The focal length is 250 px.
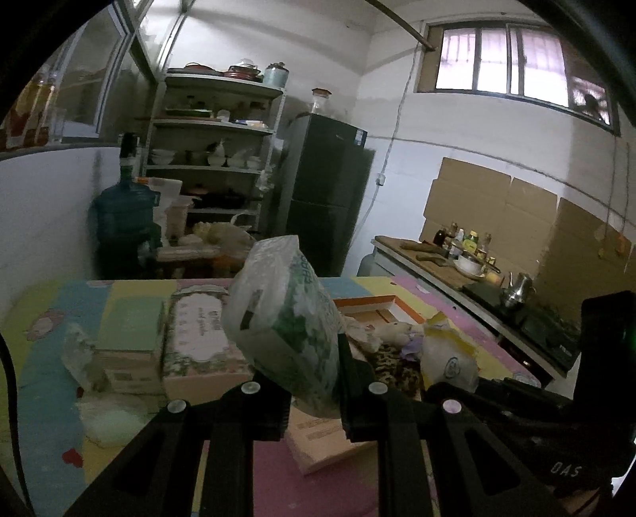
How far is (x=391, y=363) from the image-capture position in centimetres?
27.8

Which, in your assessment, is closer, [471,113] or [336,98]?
[471,113]

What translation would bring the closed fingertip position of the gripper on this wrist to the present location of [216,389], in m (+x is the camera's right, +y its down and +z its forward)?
(-0.090, 0.067, 0.062)

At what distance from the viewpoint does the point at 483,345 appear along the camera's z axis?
41.2 centimetres

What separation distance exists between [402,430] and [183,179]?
2140 millimetres

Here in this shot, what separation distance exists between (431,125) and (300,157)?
1077 millimetres

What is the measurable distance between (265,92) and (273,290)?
216.4 cm

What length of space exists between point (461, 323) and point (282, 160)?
201.9 centimetres

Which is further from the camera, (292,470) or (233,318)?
(292,470)

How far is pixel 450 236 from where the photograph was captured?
141.6 centimetres

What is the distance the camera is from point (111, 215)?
64.4 centimetres

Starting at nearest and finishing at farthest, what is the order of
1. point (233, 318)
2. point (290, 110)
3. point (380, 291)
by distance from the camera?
point (233, 318), point (380, 291), point (290, 110)

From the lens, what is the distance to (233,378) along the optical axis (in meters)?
0.20

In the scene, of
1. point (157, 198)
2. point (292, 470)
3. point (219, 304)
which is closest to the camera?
point (292, 470)

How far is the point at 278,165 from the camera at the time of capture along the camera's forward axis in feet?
6.76

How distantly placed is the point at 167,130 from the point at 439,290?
2.19 metres

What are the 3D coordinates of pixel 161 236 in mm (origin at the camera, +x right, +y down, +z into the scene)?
(-816, -216, 1098)

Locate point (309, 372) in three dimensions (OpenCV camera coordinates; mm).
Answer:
(-2, 29, 72)

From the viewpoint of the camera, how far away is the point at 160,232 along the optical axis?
105.4 cm

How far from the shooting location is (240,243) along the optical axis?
1095mm

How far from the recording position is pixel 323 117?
5.166 feet

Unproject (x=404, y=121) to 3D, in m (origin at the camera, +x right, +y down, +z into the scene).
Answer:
(0.761, -1.329, 1.667)

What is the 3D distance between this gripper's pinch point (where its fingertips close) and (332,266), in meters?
2.27

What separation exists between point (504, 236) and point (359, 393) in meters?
1.54

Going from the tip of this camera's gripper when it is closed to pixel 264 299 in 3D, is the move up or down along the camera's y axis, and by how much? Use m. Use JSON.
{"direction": "up", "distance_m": 0.029}

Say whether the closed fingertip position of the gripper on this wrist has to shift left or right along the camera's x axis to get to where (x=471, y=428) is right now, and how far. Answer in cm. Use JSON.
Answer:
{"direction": "right", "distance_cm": 4.7}
